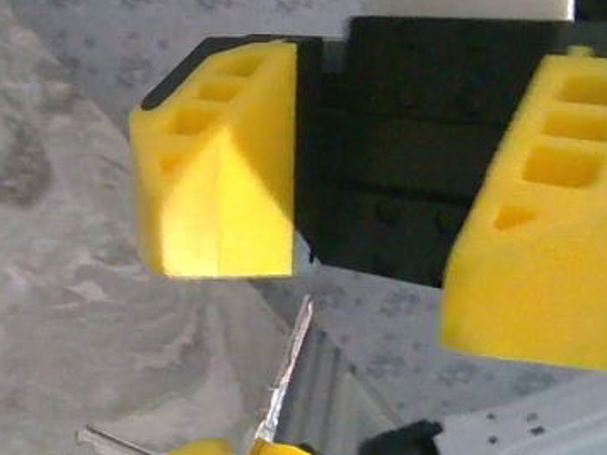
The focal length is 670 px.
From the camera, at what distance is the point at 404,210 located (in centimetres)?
15.8

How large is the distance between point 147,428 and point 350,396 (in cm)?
36.5

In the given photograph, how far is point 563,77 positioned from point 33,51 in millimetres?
641

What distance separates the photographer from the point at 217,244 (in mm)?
131

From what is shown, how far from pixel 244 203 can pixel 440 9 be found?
62 mm

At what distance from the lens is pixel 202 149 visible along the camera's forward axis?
0.124m

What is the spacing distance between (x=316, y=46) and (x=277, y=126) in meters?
0.024

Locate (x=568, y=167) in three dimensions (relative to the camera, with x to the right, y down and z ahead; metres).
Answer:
(0.040, -0.009, 0.107)

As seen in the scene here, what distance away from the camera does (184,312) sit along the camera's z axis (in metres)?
0.617

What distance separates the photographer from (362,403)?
816 mm

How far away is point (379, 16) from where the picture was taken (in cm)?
15.3

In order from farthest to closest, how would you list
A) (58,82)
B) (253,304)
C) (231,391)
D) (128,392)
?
(253,304), (58,82), (231,391), (128,392)

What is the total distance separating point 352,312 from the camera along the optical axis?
2.615ft

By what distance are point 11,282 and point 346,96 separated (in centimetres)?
36.9

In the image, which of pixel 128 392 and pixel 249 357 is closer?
pixel 128 392

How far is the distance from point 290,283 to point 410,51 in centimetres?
64.9

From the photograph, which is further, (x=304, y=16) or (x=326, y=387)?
(x=326, y=387)

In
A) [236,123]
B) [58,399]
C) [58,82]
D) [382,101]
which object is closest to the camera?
[236,123]

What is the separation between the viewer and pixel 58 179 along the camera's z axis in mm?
572

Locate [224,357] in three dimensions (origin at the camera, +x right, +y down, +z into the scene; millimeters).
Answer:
(-76, 123, 630)

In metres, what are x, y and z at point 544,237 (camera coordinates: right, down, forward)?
(0.031, 0.001, 0.092)

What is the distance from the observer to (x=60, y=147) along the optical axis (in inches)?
23.80

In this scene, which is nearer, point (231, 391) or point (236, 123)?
point (236, 123)
